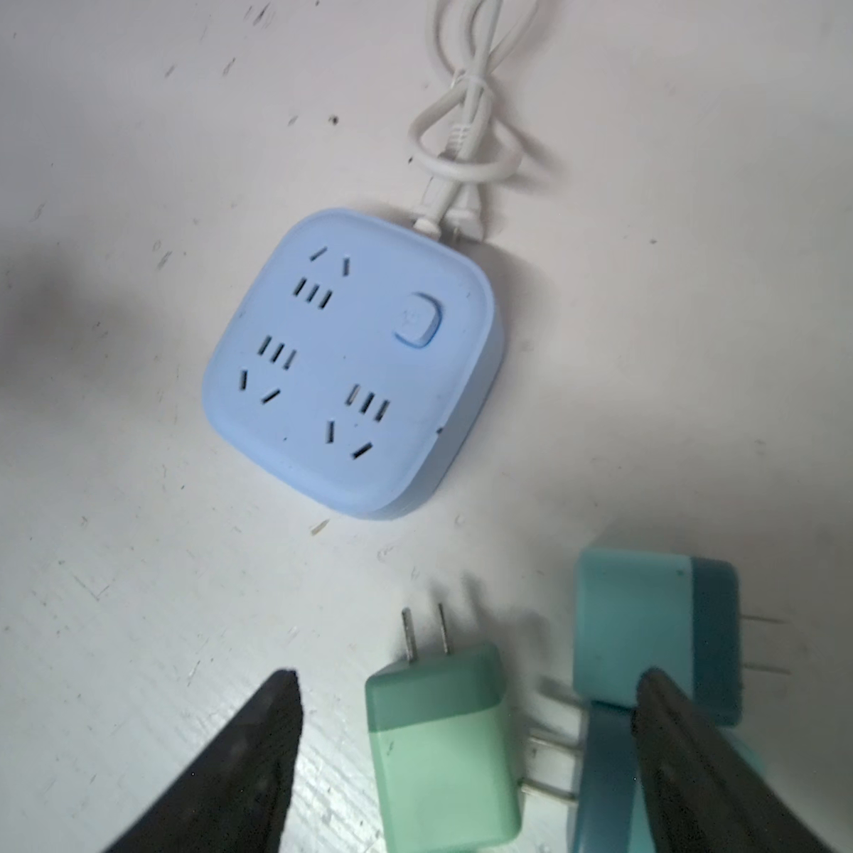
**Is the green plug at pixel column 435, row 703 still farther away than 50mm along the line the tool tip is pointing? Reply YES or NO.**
NO

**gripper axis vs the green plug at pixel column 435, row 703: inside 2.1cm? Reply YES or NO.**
NO

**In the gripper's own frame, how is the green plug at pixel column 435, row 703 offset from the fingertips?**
left by 8mm / down by 47mm / forward by 30mm

